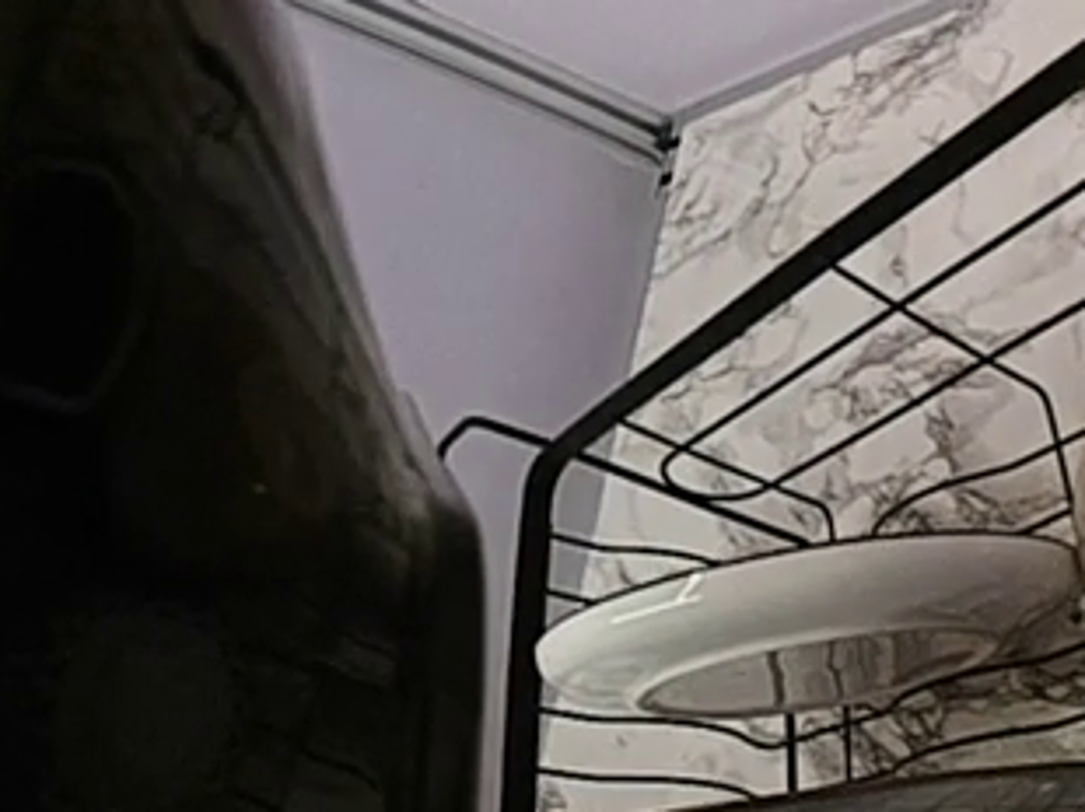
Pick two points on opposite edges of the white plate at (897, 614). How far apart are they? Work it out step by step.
Physical span ≈ 18.0 cm
Edge pixels: (541, 667), (1072, 592)
Apparent span = √((1072 − 541)² + (667 − 592)²) = 536 px
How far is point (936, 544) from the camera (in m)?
0.342
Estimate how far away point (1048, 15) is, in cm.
54.1
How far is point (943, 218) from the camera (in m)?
0.577
